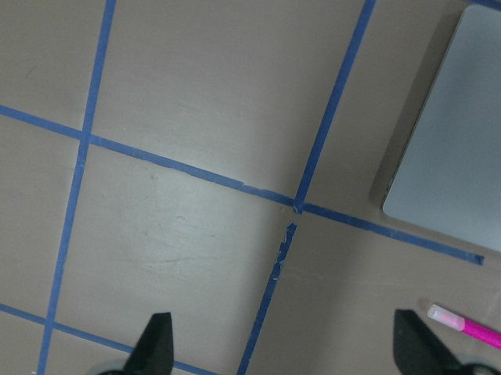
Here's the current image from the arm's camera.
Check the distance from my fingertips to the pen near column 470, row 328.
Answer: 336 millimetres
